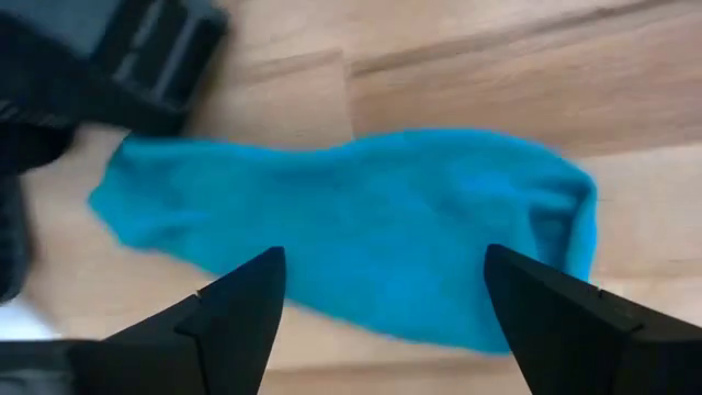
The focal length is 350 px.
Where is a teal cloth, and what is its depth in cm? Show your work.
Position in the image: (362, 237)
Opposite edges: (102, 177), (592, 259)
Size in pixels = sqrt((592 - 102)^2 + (259 - 177)^2) = 497 px
Physical size: about 15.5 cm
Depth = focal length * physical size / size in pixels = 350 * 15.5 / 497 = 10.9 cm
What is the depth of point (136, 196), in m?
0.113
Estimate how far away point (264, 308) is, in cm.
8.5
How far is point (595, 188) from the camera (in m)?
0.102
